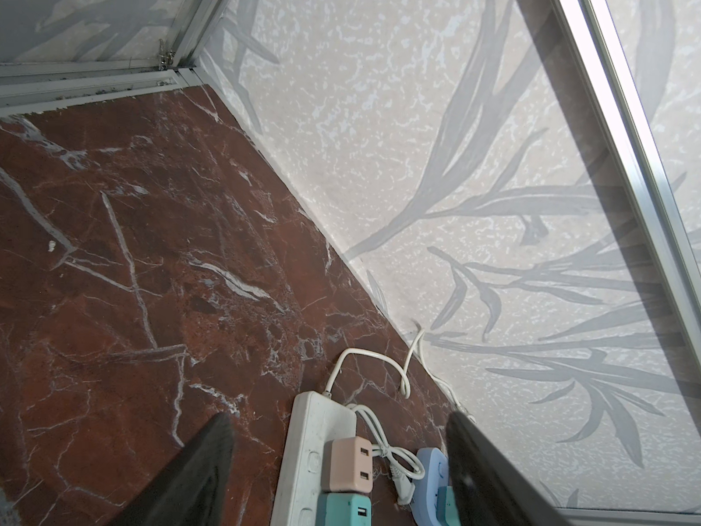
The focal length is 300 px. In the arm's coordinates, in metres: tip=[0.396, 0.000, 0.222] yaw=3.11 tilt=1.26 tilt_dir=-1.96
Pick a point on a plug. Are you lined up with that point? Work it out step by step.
Plug: pixel (342, 508)
Spot straight below the gripper: (113, 470)
Offset right in the image ~ 0.167 m
Offset up in the image ~ -0.024 m
Image right, in the arm's axes = (cos(yaw), sin(yaw)) = (cos(3.11), sin(3.11)) = (-1.000, 0.032)
Image up, in the arm's axes = (-sin(yaw), cos(yaw)) = (-0.032, -1.000)
Move = offset right * image right + offset up * image up = 0.167 * (-1.000, 0.032) + (-0.024) * (-0.032, -1.000) = (-0.166, 0.029) m
Goal = tip + move = (0.396, 0.000) + (-0.166, 0.029) = (0.230, 0.029) m
Distance to move = sqrt((-0.166)**2 + 0.029**2) = 0.169 m
Lined up (within 0.02 m)? 0.169 >= 0.02, so no
